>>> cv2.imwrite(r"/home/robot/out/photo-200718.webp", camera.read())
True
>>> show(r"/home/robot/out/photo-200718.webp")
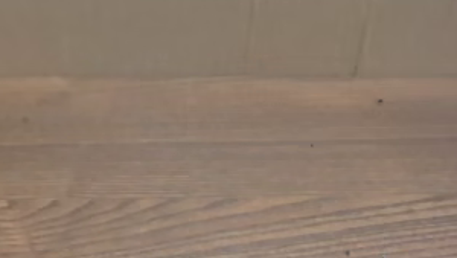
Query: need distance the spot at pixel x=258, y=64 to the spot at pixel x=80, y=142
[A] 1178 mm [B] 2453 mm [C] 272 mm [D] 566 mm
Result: C
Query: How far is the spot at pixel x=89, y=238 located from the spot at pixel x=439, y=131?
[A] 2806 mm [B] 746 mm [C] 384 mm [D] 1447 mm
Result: C
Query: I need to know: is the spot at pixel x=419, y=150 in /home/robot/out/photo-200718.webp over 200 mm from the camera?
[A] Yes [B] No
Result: A
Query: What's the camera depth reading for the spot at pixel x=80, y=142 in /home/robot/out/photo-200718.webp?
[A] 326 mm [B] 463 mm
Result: B
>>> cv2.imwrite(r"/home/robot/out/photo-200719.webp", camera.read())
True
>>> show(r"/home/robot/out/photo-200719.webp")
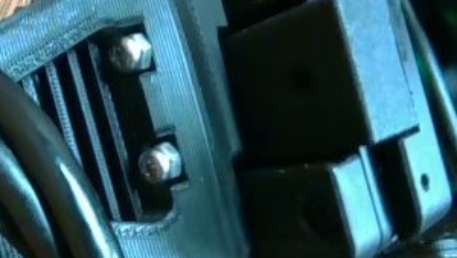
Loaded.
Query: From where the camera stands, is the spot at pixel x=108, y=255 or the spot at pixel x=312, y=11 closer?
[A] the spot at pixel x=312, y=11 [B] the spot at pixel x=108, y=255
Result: B
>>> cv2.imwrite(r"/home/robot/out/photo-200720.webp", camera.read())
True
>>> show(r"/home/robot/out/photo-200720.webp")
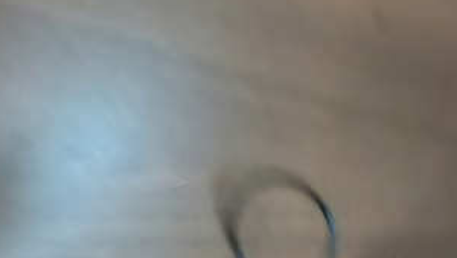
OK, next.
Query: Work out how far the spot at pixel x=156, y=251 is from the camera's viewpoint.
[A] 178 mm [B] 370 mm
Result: B
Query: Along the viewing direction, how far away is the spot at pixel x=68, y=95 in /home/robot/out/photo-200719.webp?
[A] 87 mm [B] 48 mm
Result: A
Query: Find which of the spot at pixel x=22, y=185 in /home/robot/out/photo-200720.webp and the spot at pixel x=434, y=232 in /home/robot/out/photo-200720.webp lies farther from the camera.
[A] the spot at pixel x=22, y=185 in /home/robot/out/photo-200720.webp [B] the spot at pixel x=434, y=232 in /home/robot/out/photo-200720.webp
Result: B
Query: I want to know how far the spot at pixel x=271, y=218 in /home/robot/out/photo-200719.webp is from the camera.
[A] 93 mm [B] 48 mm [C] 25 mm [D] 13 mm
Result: A
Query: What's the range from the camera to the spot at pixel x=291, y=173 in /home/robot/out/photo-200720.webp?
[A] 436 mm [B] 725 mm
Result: A
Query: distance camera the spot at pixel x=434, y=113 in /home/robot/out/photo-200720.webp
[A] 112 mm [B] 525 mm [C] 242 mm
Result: B
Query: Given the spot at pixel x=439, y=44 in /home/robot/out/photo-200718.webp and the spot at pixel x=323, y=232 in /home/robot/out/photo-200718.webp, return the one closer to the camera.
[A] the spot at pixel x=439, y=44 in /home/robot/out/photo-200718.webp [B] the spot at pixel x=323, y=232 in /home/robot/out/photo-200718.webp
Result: B
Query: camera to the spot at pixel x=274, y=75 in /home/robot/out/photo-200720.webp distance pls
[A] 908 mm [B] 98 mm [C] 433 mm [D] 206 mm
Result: C
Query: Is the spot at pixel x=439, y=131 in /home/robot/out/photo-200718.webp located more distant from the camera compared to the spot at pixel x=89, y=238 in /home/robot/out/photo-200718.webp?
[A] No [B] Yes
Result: B
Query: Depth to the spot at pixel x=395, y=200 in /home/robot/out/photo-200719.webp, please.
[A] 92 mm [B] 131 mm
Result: A
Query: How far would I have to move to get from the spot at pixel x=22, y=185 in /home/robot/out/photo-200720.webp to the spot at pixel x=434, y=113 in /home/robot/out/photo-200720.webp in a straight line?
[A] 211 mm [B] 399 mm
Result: B
